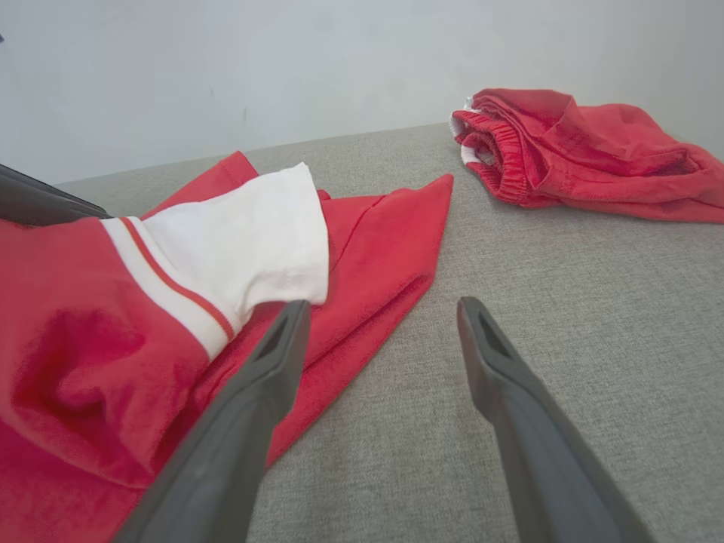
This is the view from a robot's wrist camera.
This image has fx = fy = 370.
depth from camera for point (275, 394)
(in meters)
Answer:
About 0.084 meters
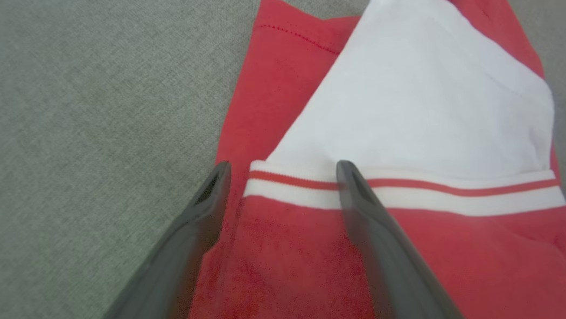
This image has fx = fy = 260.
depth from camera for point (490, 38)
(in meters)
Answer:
About 0.151 meters
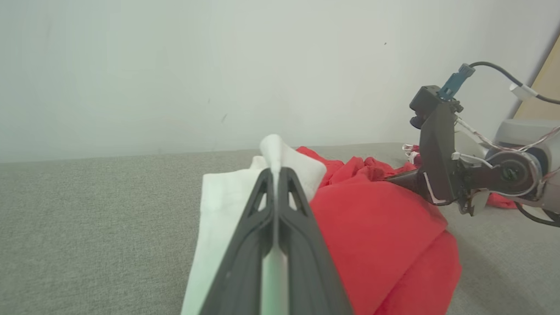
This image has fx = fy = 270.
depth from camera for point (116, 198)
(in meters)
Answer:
About 0.256 meters
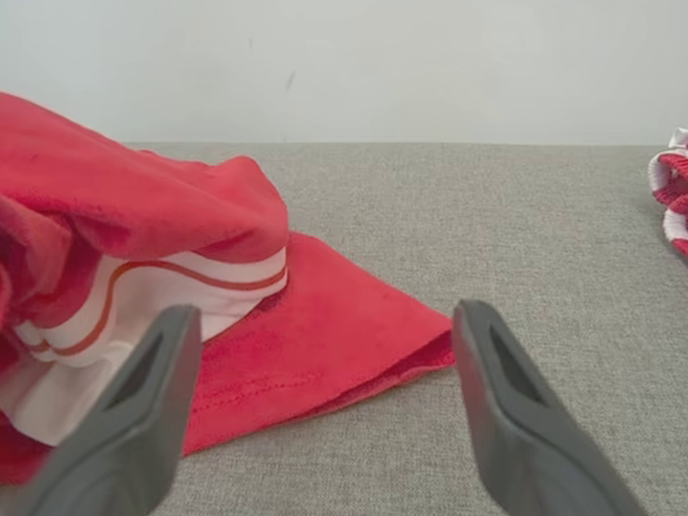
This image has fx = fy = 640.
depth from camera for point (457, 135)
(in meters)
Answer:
About 0.586 meters
